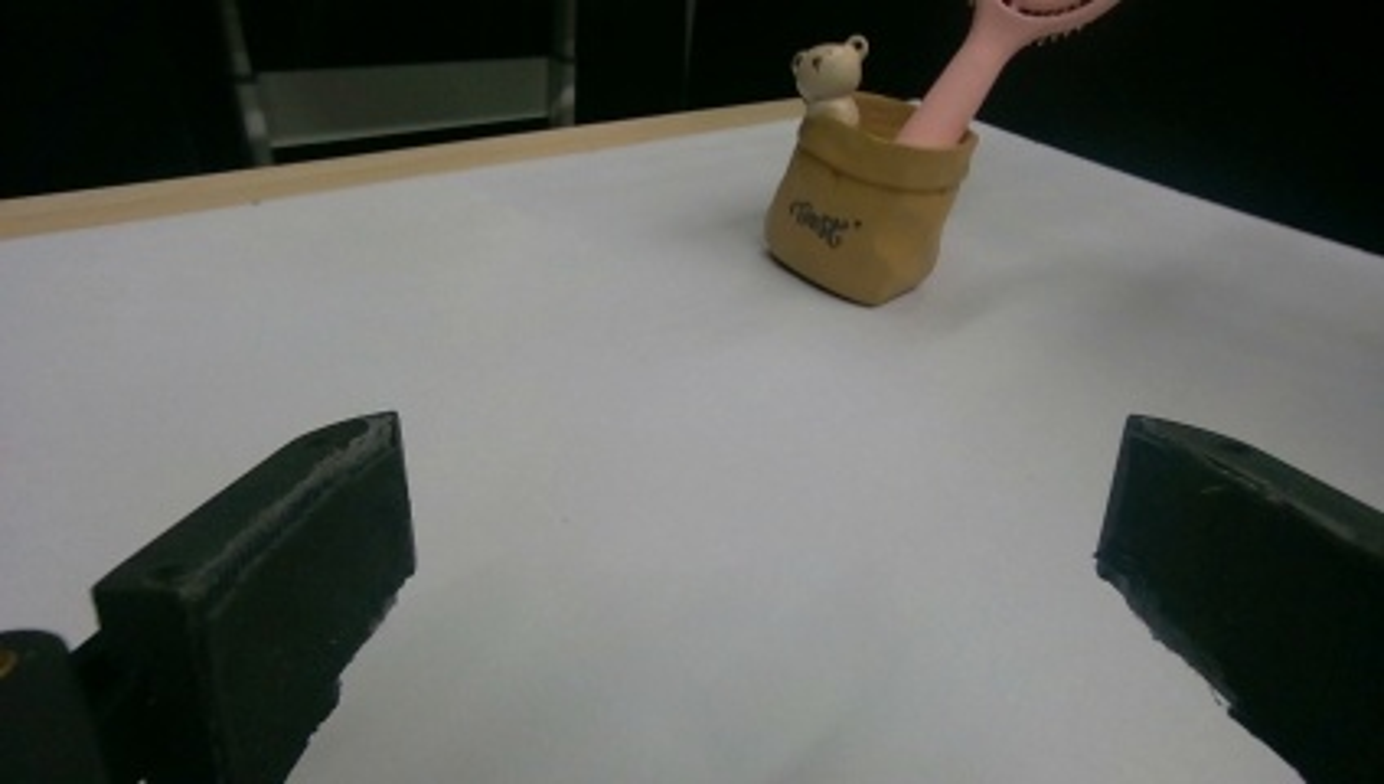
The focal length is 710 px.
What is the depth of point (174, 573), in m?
0.06
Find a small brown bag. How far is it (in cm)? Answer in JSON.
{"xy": [866, 187], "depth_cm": 30.5}
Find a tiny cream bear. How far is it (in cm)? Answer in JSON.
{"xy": [824, 63], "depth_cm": 30.2}
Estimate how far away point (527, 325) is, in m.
0.29
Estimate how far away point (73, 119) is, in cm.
108.9
